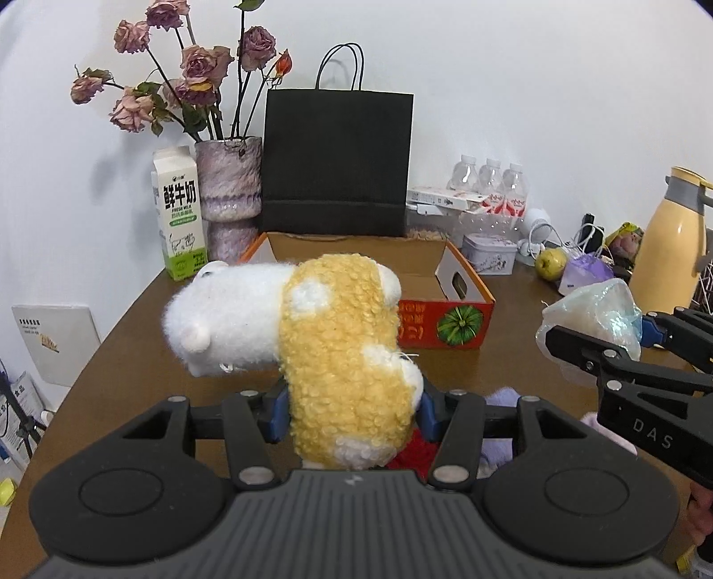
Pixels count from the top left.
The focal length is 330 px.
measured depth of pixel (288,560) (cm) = 3.8
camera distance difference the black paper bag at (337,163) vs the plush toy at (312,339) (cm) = 41.0
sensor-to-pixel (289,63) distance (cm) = 36.2
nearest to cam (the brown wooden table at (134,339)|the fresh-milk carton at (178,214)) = brown wooden table
